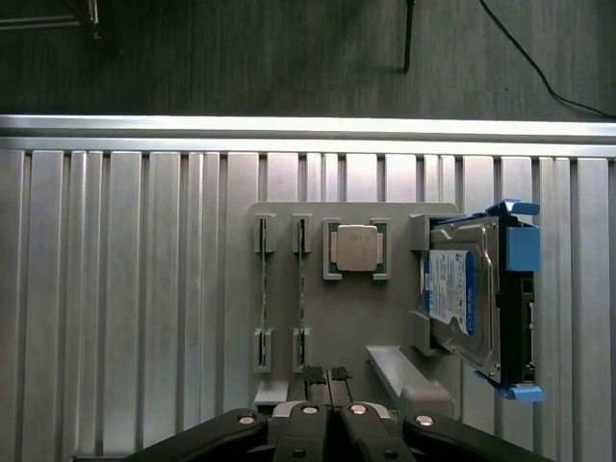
please estimate depth for the point at [168, 211]
Options: 6.8 inches | 3.1 inches | 14.9 inches
14.9 inches

Is the gap between the camera and the point at [105, 66] smaller than 70 inches?
Options: No | Yes
Yes

Depth of the point at [437, 154] from the viewer?
Options: 15.2 inches | 7.0 inches
15.2 inches

The point at [437, 154] and the point at [552, 328]: distance?
Options: 4.1 inches | 8.3 inches | 2.0 inches
8.3 inches

Give the depth of the point at [70, 47] relative to the camera.
Options: 27.8 inches | 47.9 inches | 16.2 inches | 82.5 inches
47.9 inches

